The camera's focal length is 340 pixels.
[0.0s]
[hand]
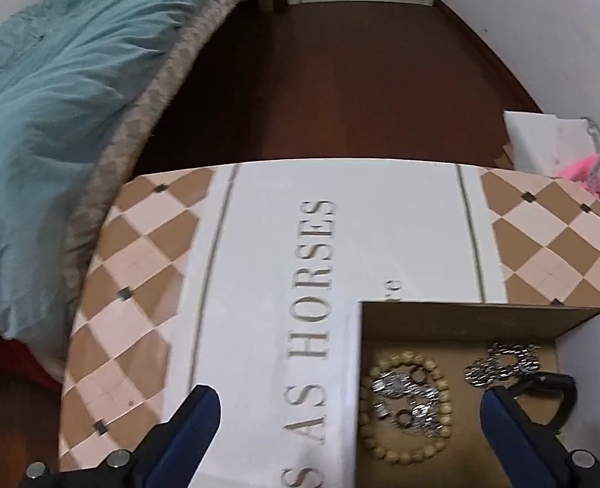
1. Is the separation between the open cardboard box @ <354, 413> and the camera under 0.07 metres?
no
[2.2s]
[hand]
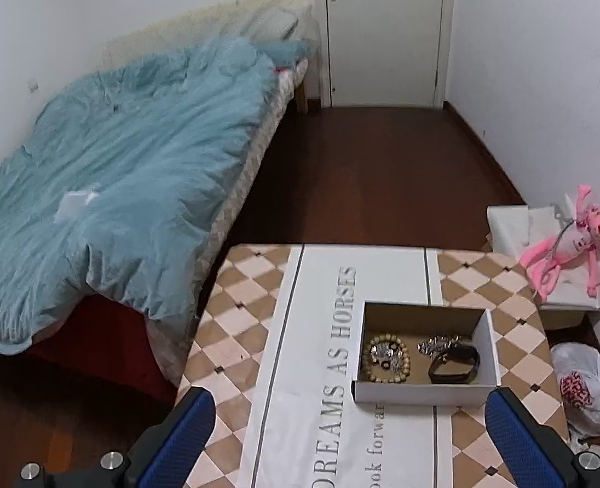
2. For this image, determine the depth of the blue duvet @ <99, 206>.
0.541 metres
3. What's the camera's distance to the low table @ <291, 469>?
0.347 metres
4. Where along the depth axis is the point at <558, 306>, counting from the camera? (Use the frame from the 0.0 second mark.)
0.159 metres
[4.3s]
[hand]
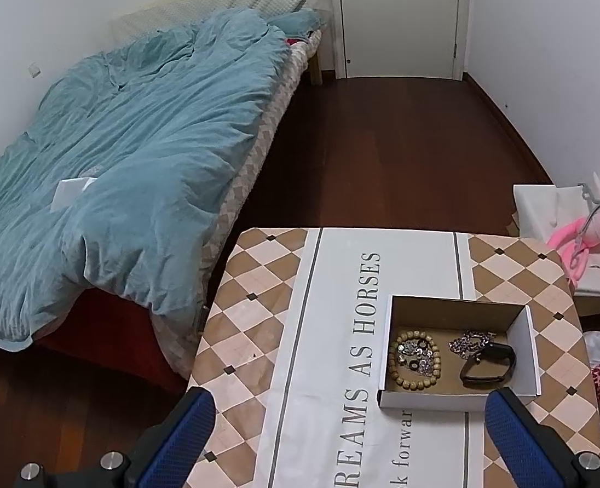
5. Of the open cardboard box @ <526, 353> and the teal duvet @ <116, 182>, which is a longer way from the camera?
the teal duvet
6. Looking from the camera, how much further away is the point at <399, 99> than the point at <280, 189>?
0.504 metres
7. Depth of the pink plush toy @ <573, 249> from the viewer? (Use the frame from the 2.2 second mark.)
0.771 metres
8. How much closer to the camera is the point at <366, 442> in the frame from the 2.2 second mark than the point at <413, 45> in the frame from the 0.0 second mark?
1.020 metres
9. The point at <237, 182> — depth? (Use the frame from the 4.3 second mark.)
0.736 metres
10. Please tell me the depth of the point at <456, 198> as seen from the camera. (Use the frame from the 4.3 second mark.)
1.250 metres
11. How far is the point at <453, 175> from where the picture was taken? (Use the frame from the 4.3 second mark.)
1.354 metres
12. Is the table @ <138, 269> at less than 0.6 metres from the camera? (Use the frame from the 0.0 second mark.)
yes
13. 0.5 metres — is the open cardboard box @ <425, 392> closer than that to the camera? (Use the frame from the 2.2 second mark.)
yes
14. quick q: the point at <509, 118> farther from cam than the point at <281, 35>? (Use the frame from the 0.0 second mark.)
no
